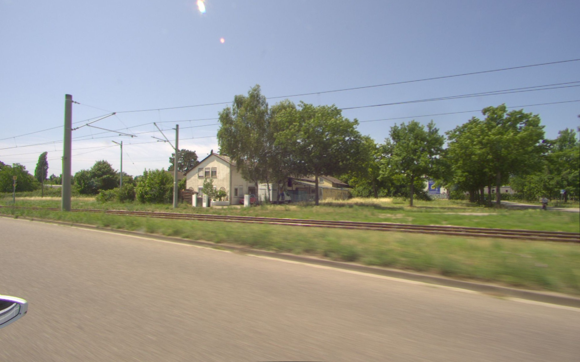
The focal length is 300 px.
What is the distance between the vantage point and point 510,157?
33.8m

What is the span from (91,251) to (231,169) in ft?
117

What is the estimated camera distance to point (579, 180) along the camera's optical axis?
50367 mm

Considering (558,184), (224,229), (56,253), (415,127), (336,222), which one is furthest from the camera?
(558,184)

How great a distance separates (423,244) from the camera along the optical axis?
6.96 meters

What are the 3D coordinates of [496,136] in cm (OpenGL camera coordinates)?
(2276, 532, -3272)

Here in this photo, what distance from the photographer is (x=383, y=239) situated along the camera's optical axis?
7426 mm

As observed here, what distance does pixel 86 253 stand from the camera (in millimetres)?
6799

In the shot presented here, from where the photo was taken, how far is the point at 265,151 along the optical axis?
30.8 meters

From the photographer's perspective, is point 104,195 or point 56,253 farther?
point 104,195

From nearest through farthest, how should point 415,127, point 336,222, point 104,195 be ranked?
point 336,222 → point 415,127 → point 104,195

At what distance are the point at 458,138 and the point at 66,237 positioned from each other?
4176cm

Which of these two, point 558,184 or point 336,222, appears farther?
point 558,184

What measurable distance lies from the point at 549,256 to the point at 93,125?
2362 centimetres

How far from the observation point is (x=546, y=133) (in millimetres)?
34340

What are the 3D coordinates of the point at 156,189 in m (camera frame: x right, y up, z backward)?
(-16.10, -0.40, -35.68)

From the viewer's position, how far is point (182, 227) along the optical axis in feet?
30.5

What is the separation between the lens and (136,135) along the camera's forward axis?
22.6m

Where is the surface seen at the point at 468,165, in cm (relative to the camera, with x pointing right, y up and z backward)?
(2401, 277, -4003)

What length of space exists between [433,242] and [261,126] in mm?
25879

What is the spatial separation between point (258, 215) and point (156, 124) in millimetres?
11181

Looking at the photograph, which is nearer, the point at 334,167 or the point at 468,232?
the point at 468,232

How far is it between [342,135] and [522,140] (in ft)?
60.7
